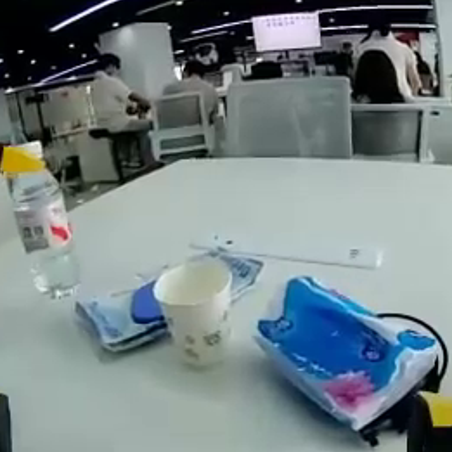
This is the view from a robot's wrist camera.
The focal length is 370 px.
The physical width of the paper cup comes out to 61 mm.
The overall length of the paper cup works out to 101 mm.
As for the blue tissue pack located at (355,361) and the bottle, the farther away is the bottle.
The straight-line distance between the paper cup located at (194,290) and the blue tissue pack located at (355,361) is 172 mm.
